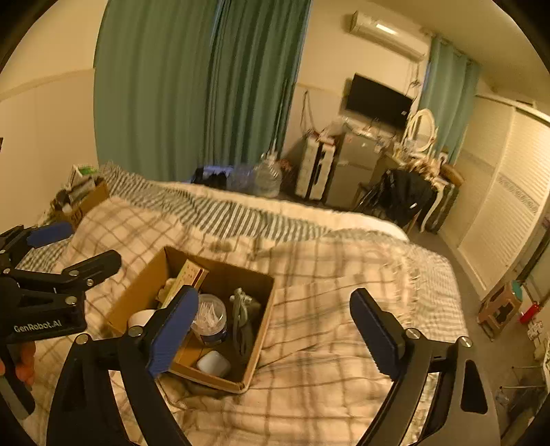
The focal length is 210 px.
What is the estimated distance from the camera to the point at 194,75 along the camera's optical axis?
1478mm

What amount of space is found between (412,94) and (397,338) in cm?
268.1

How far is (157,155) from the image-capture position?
1355 mm

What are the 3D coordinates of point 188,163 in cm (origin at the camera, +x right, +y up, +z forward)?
(-88.9, 68.9, 198.1)

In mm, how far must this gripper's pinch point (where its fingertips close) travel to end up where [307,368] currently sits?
223

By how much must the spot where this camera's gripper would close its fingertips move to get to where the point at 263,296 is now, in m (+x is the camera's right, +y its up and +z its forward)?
(-0.021, -0.080, 0.230)

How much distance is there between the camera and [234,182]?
196.3cm

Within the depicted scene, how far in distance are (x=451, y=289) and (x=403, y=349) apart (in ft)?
2.23

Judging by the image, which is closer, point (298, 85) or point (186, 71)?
point (186, 71)

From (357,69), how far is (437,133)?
1206mm

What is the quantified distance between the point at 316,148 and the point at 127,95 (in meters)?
1.57

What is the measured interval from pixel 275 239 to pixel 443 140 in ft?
8.76

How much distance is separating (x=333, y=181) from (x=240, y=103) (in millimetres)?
1308

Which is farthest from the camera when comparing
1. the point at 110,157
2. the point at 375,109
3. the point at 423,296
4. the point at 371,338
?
the point at 375,109

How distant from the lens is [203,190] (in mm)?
812

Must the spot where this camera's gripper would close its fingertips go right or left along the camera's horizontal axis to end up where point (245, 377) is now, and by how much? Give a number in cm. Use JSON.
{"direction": "left", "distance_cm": 3.6}

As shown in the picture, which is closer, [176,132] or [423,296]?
[423,296]

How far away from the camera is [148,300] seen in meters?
0.32

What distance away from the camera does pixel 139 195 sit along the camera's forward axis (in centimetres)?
56.7

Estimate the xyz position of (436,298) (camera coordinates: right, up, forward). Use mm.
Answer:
(443, -188, 434)

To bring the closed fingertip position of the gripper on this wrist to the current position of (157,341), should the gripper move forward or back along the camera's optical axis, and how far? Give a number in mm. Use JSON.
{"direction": "back", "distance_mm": 59}

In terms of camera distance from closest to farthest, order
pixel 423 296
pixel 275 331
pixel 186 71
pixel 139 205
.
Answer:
pixel 275 331 < pixel 423 296 < pixel 139 205 < pixel 186 71

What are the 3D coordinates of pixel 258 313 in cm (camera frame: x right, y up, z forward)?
(-2.7, -13.7, 32.8)

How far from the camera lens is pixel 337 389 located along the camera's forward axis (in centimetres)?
22.0

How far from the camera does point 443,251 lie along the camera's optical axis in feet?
6.05

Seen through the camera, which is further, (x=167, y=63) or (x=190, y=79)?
(x=190, y=79)

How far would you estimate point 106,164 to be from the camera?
0.69 meters
